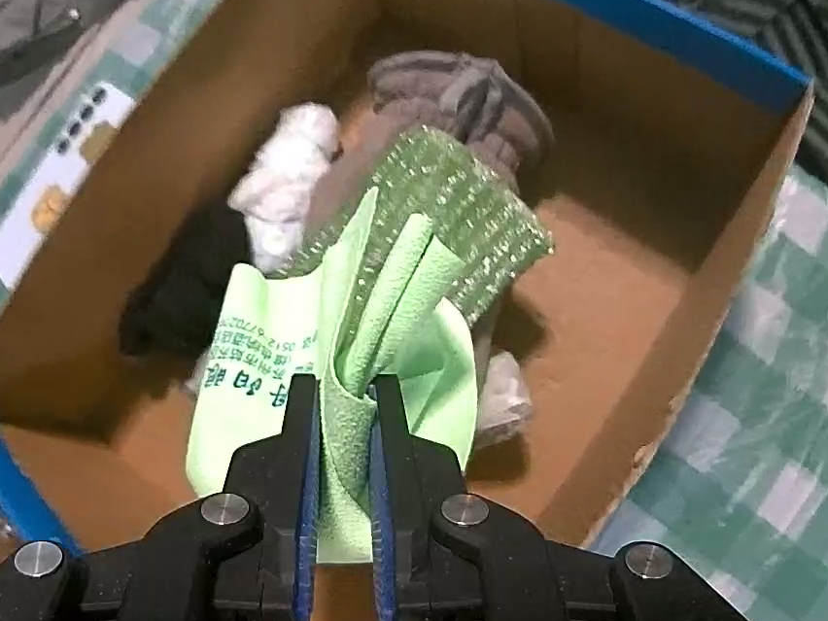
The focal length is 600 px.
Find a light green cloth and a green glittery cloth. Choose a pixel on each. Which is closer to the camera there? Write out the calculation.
Light green cloth: at (281, 327), depth ≈ 14.4 cm
Green glittery cloth: at (432, 174), depth ≈ 22.9 cm
Comparison: 14.4 < 22.9
Answer: light green cloth
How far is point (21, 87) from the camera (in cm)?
84.6
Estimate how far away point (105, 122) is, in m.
0.390
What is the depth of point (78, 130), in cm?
39.7
